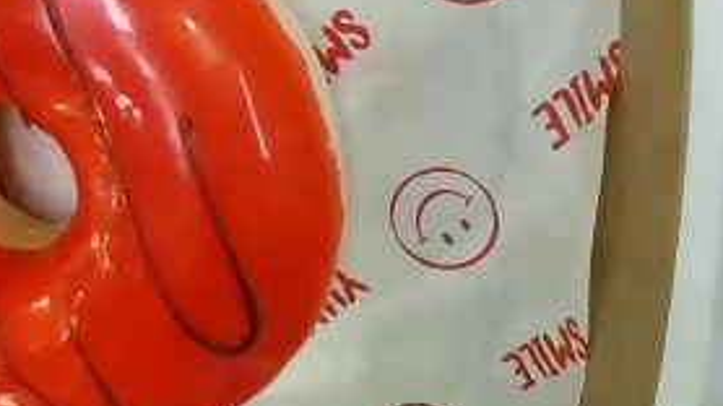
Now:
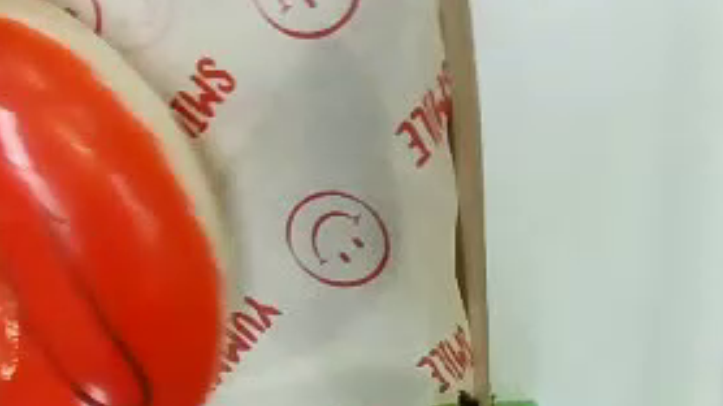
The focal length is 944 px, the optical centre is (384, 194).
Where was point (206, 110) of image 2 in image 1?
moved
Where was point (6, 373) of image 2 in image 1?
moved
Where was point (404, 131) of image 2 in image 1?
moved
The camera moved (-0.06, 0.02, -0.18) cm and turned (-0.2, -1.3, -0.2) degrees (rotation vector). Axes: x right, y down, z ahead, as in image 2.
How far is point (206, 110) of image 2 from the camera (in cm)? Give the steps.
Match in image 1: it moved, so can't triangulate
Depth ≈ 14.5 cm
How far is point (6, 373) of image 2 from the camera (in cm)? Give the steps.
Match in image 1: it moved, so can't triangulate
Depth ≈ 13.7 cm
